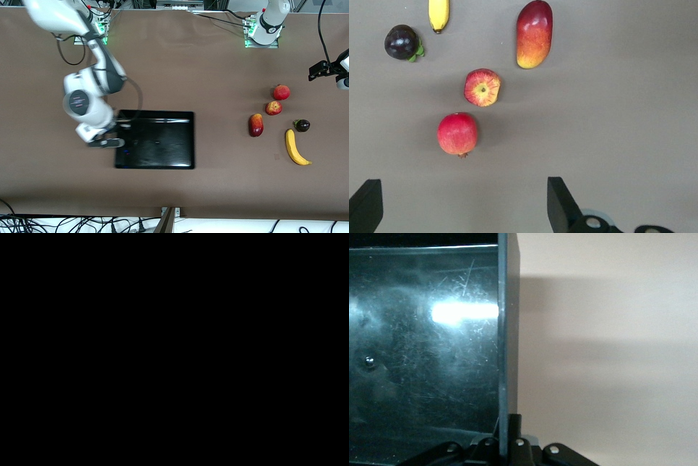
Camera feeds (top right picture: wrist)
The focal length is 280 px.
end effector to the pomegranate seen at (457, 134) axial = 34 centimeters
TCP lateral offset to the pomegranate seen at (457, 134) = left 4 centimeters
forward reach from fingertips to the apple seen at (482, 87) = 33 centimeters
